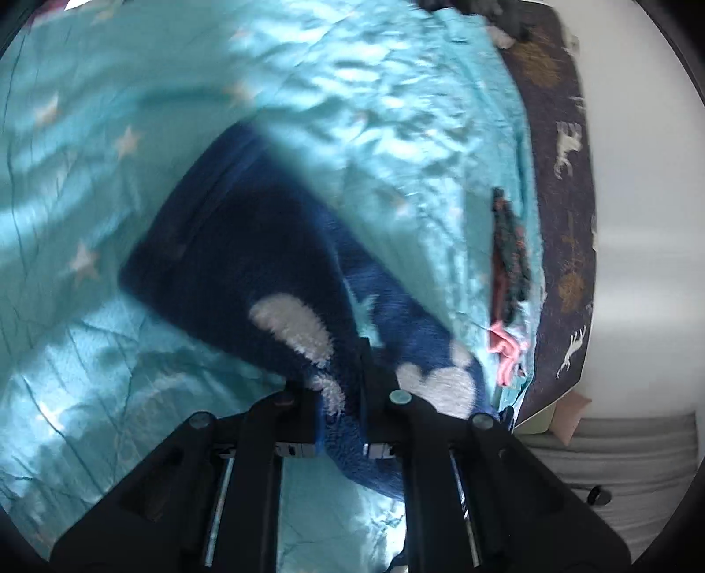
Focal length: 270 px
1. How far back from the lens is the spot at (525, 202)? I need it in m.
0.625
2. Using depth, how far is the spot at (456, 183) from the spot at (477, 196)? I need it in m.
0.056
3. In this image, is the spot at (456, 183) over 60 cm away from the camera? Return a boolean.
False
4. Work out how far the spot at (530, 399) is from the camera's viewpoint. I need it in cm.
97.3
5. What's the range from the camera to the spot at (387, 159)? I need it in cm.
21.1
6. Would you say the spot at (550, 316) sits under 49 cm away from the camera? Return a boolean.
False
